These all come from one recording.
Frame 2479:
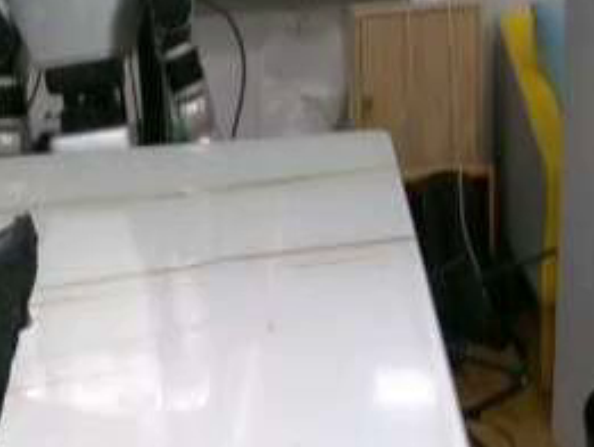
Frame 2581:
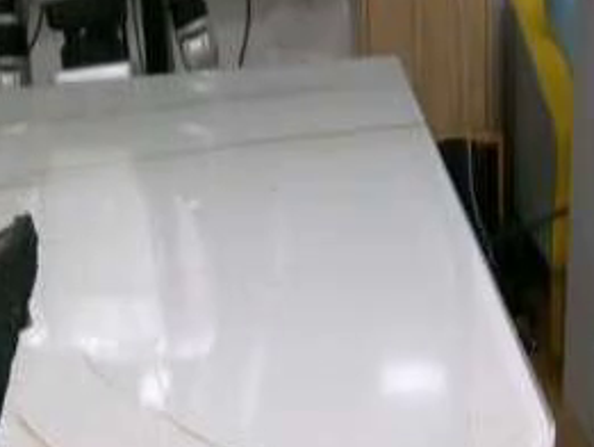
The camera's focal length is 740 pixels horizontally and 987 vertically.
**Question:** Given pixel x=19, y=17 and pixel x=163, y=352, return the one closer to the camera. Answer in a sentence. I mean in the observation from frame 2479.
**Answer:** Of pixel x=163, y=352 and pixel x=19, y=17, the one nearer the lens is pixel x=163, y=352.

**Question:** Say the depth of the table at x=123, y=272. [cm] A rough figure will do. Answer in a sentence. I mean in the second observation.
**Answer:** Seen from the camera, the table at x=123, y=272 lies at a depth of 38 cm.

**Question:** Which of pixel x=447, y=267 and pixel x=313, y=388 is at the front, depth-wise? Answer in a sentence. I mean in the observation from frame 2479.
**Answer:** Between pixel x=447, y=267 and pixel x=313, y=388, the lens is nearest to pixel x=313, y=388.

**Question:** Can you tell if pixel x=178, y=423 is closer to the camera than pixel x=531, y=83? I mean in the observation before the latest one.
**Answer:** yes

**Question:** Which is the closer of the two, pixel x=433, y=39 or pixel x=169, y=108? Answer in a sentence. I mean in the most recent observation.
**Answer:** Weighing pixel x=433, y=39 against pixel x=169, y=108 for camera distance, the nearer is pixel x=169, y=108.

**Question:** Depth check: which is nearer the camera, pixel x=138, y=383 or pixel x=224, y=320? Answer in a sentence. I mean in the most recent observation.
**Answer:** In the depth comparison of pixel x=138, y=383 and pixel x=224, y=320, the closer one is pixel x=138, y=383.

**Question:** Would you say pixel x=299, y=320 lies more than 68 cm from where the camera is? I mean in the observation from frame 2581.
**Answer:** no

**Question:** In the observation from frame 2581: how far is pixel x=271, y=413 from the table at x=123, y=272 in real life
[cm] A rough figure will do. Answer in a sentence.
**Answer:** The actual distance between the table at x=123, y=272 and pixel x=271, y=413 is close to 15 cm.

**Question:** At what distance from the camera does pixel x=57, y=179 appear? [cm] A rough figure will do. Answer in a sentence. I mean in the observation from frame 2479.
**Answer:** Measured from the camera, pixel x=57, y=179 is 90 cm away.

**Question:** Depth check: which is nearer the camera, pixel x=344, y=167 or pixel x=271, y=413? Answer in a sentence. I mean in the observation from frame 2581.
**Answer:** Checking pixel x=344, y=167 against pixel x=271, y=413, the one with less depth is pixel x=271, y=413.

